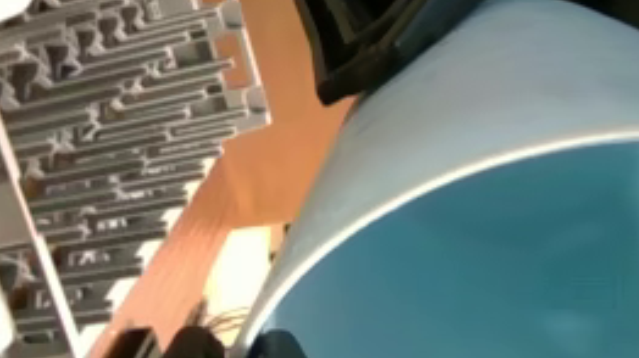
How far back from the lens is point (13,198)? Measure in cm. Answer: About 36.9 cm from the camera.
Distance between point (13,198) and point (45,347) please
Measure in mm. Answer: 85 mm or so.
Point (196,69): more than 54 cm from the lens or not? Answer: Yes
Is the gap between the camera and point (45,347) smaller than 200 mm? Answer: No
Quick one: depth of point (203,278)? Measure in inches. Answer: 34.2 in or so.
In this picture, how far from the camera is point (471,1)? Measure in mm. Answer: I'd estimate 132 mm.
